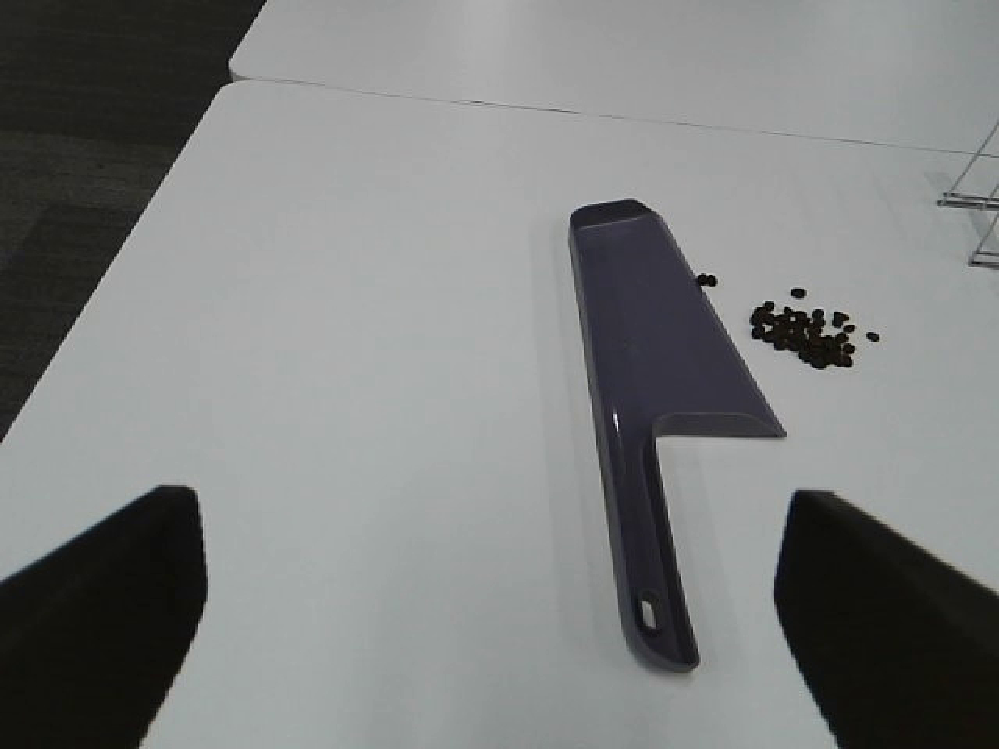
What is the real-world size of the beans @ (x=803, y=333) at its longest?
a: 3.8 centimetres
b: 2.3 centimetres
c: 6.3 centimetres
c
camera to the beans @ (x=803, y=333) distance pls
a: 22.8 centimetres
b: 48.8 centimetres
b
